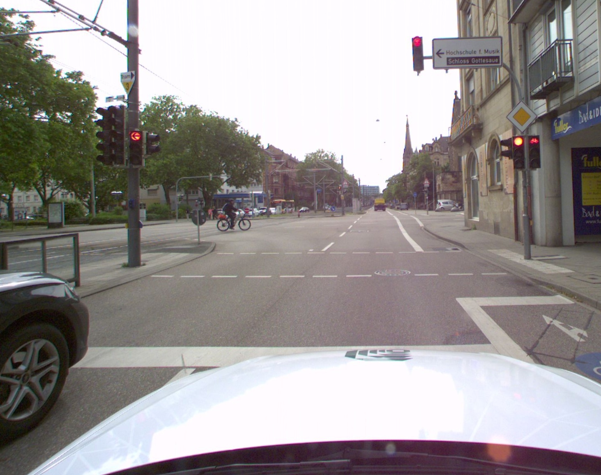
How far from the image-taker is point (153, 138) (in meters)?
10.1

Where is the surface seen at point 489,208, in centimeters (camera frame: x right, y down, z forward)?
(801, -118, 1578)

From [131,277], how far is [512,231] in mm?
11568

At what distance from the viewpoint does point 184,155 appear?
229 ft

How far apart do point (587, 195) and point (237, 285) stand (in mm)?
10478

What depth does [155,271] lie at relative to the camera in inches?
373

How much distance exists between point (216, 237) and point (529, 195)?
1385 cm

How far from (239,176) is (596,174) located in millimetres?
71085

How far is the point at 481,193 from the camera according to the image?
16753 mm

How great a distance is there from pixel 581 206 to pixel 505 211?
301 cm

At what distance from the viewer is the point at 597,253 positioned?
9000 mm

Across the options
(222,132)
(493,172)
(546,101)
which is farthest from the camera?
(222,132)

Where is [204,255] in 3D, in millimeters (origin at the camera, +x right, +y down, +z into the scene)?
(-2697, 473, 12502)

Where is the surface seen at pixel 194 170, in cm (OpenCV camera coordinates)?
(-1743, -1136, 7117)

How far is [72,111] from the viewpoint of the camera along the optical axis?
39.8 meters

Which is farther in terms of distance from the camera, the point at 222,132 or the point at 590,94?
the point at 222,132

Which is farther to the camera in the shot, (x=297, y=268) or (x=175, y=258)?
(x=175, y=258)

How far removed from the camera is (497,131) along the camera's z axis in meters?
14.0

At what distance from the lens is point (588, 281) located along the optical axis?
6.09 metres

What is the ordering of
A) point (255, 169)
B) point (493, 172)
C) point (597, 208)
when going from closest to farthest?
point (597, 208) < point (493, 172) < point (255, 169)

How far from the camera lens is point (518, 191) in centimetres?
1219

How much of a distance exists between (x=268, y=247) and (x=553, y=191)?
9.50 meters

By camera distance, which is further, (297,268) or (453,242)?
(453,242)
